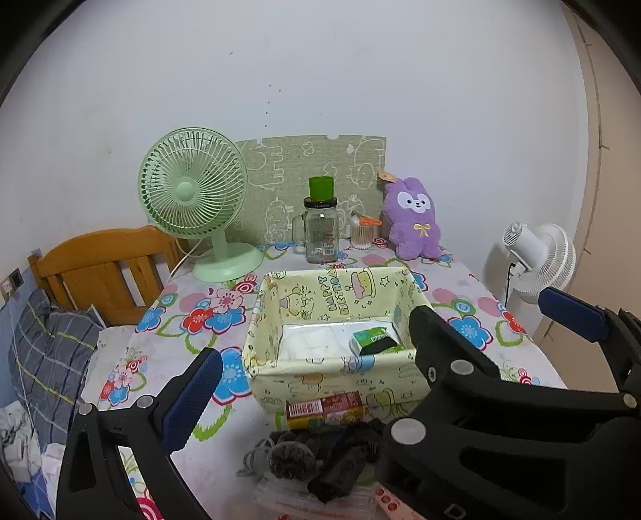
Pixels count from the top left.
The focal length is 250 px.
the spot at pixel 381,299 depth value (mm) = 342
the spot at pixel 511,204 camera range (mm) = 659
farther from viewpoint the spot at pixel 394,338 vs the spot at pixel 253,208 = spot at pixel 253,208
the spot at pixel 159,121 compared to the spot at pixel 209,416, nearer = spot at pixel 209,416
lens-to-spot at pixel 211,263 distance (mm) = 524
